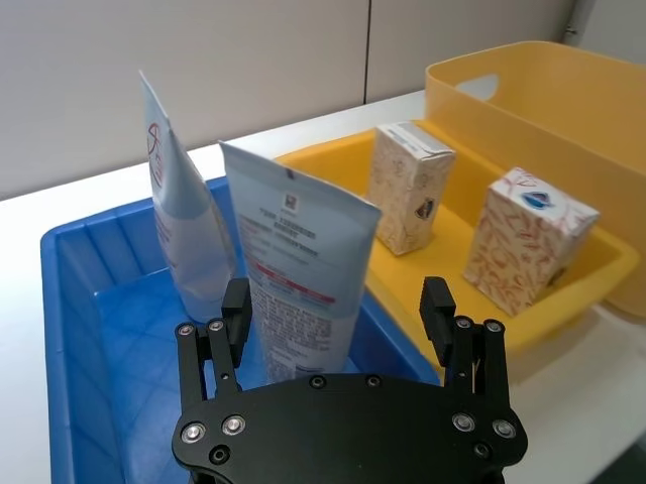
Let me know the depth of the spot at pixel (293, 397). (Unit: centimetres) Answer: It's 11.0cm away.
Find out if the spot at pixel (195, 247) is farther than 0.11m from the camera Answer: yes
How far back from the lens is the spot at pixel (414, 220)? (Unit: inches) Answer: About 13.0in.
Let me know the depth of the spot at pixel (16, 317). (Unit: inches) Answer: Around 11.8in.
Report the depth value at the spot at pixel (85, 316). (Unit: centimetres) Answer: Looks like 27.7cm.
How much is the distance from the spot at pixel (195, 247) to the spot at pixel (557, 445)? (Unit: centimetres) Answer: About 25.4cm apart.
